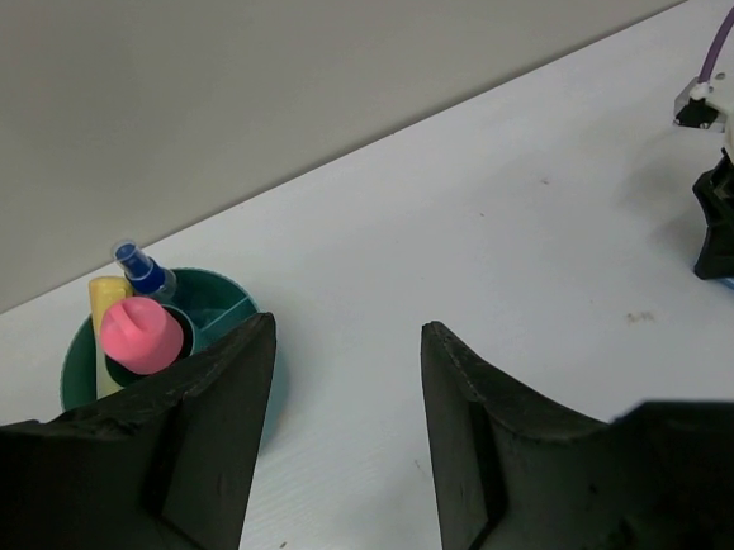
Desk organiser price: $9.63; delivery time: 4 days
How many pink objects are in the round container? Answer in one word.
One
Which object, the spot at pixel (x=510, y=95) or the teal tub located at (x=77, y=369), has more distance to the camera? Return JSON.
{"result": "spot at pixel (x=510, y=95)"}
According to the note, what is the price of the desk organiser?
The desk organiser's price is $9.63.
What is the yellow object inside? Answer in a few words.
A round teal container
Compute the norm of the vector from the spot located at (x=141, y=333) to the spot located at (x=141, y=271). Give it in inches. A rough figure will do. Return JSON.
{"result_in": 2}
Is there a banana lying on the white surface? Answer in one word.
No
